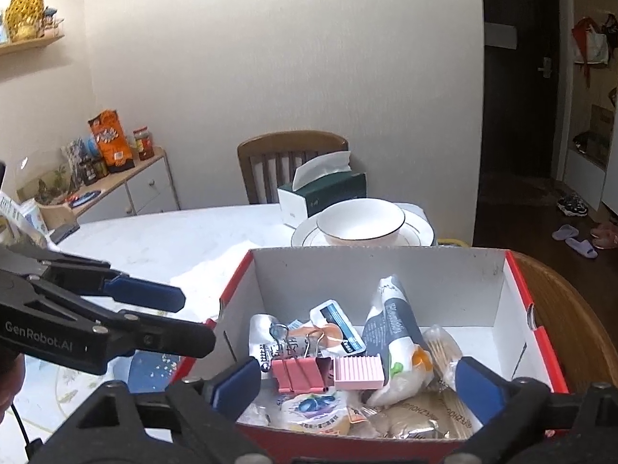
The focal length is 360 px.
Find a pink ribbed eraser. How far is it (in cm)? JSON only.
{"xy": [352, 373], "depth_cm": 29.7}
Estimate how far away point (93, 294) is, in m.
0.186
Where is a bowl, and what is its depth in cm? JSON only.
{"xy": [373, 222], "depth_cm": 49.0}
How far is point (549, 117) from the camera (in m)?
2.502
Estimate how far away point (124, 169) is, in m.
1.132
